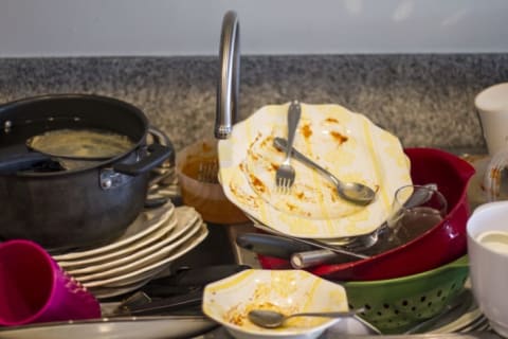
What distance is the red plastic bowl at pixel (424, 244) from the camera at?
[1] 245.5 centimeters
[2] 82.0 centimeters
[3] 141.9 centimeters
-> [3] 141.9 centimeters
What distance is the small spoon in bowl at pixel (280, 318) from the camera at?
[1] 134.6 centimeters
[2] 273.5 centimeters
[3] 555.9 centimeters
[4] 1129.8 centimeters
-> [1] 134.6 centimeters
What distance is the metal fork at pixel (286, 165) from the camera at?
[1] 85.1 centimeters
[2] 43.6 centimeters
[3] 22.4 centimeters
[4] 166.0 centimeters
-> [4] 166.0 centimeters
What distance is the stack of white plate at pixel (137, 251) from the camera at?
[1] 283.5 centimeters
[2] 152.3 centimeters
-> [2] 152.3 centimeters
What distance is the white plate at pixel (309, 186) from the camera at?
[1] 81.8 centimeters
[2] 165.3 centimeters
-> [2] 165.3 centimeters
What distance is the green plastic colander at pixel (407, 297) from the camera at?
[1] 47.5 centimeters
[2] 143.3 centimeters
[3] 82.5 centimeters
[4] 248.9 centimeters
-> [2] 143.3 centimeters
